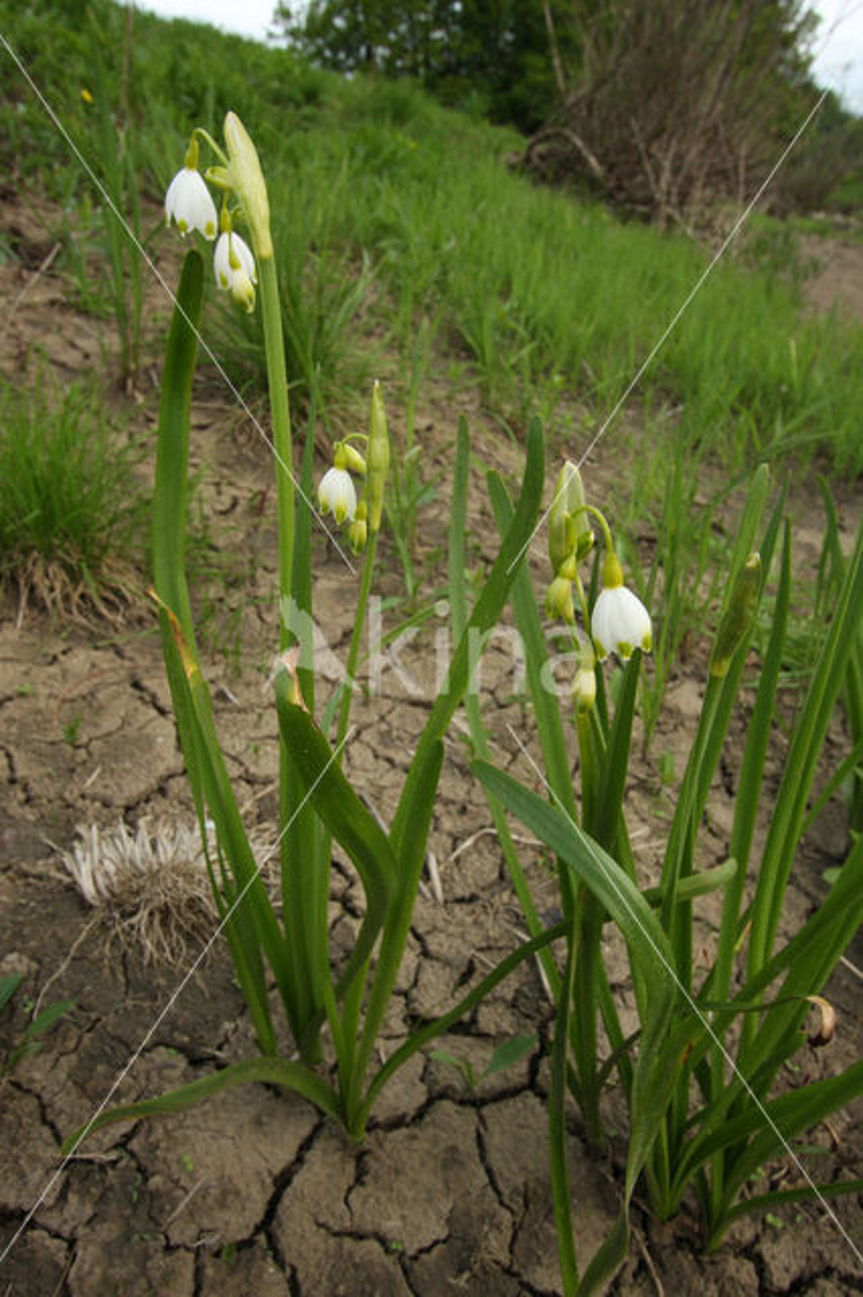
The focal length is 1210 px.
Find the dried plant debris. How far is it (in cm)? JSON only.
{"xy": [150, 884], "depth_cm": 58.5}
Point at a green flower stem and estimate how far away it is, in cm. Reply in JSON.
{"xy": [278, 420], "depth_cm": 42.5}
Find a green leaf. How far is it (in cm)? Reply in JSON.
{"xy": [481, 619], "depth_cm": 39.3}
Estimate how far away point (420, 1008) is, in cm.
57.5
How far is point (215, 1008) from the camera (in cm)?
55.5
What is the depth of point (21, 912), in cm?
58.4
